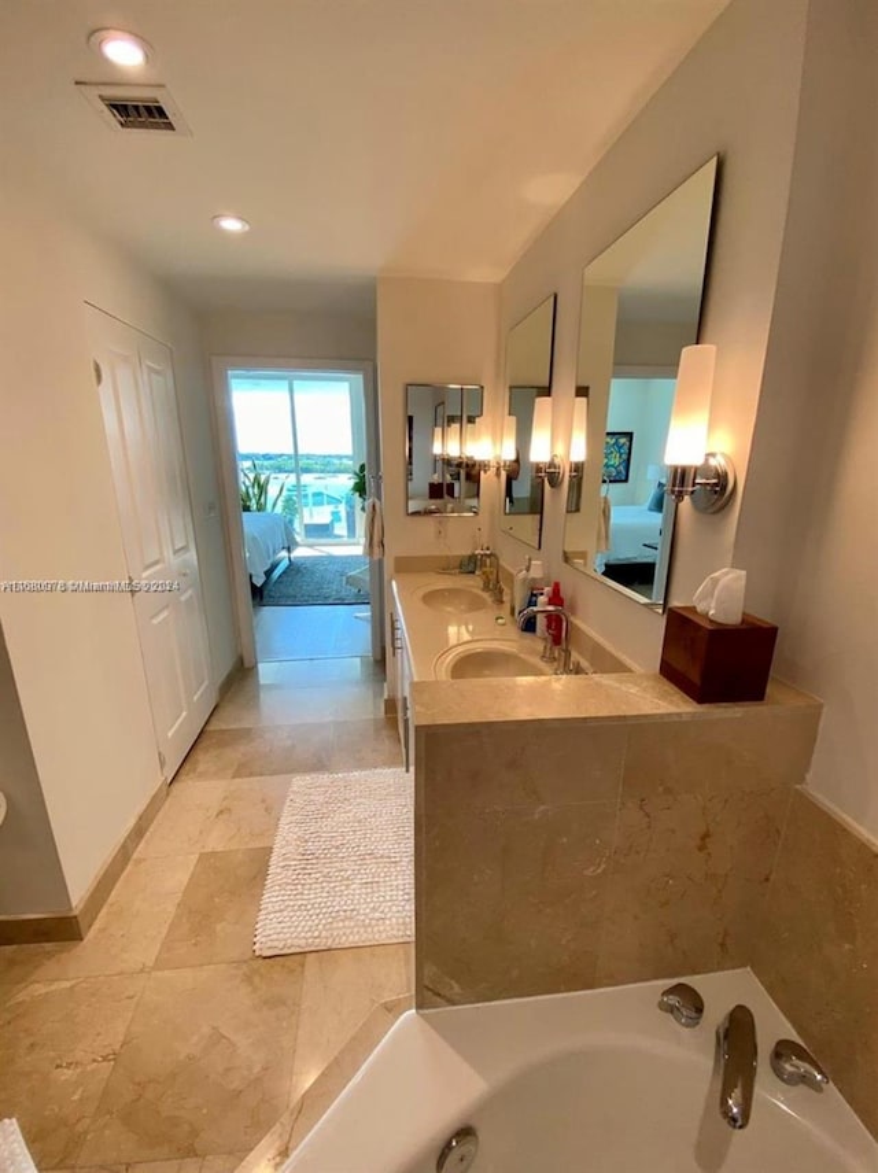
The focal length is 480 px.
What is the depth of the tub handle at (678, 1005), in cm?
103.5
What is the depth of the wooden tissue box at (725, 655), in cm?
92.9
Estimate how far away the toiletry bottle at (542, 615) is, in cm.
177.2
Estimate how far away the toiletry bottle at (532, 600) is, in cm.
191.1
